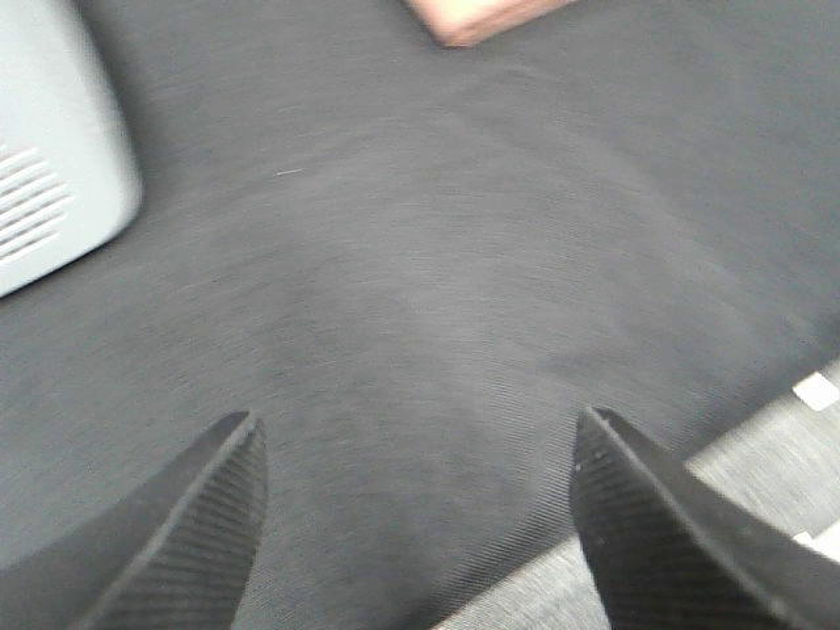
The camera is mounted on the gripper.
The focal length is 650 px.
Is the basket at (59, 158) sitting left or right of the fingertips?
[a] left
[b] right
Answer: a
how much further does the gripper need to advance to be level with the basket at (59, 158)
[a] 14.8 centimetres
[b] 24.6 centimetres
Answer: b
